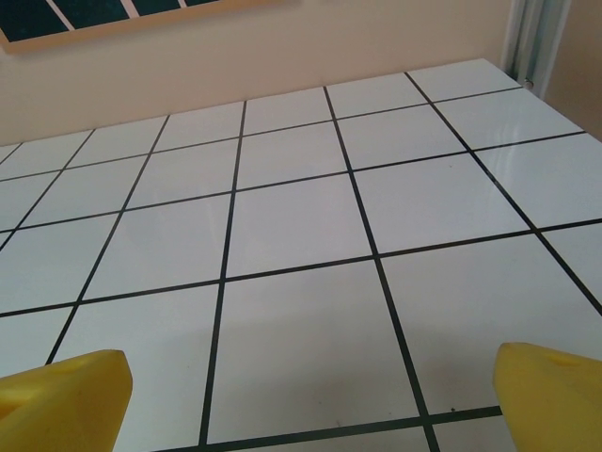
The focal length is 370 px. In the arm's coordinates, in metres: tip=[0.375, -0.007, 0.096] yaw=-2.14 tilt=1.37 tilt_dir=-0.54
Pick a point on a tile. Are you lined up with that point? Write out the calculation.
Tile: at (310, 360)
Spot straight below the gripper: below the image
Offset right in the image ≈ -0.010 m
Offset up in the image ≈ 0.057 m
Image right, in the arm's axes = (cos(yaw), sin(yaw)) = (cos(-2.14), sin(-2.14)) = (-0.539, -0.842)
Image up, in the arm's axes = (-sin(yaw), cos(yaw)) = (0.842, -0.539)
Move = offset right × image right + offset up × image up = -0.010 × (-0.539, -0.842) + 0.057 × (0.842, -0.539) = (0.053, -0.022) m
Goal = tip + move = (0.375, -0.007) + (0.053, -0.022) = (0.428, -0.029) m
Distance to move = √(0.053² + (-0.022)²) = 0.057 m
Lined up (within 0.02 m)? 0.057 ≥ 0.02, so no
